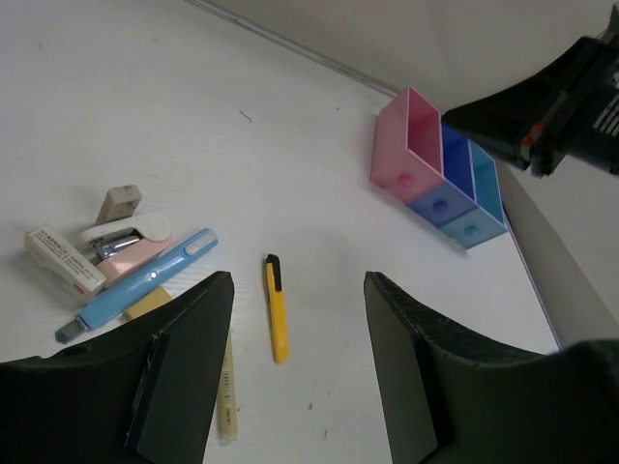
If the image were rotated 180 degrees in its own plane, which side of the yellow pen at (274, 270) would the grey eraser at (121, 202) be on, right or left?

right

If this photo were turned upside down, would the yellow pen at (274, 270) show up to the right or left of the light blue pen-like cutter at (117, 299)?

left

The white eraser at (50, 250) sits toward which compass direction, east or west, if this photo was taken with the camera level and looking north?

west

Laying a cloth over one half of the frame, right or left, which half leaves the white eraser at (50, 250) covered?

left

